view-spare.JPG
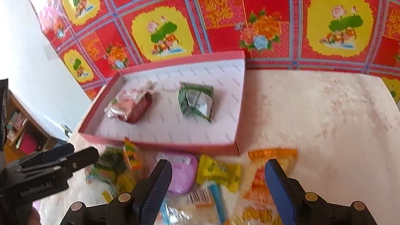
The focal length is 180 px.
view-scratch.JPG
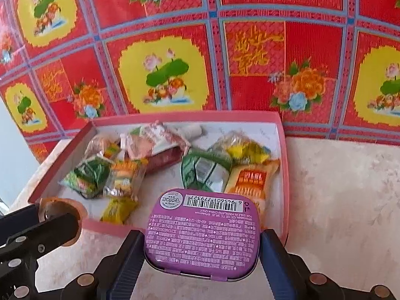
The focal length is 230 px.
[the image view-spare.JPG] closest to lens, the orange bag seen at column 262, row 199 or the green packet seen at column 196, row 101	the orange bag
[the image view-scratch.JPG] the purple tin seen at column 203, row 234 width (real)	5.7cm
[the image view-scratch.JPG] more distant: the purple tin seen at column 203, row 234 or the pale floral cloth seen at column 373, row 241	the pale floral cloth
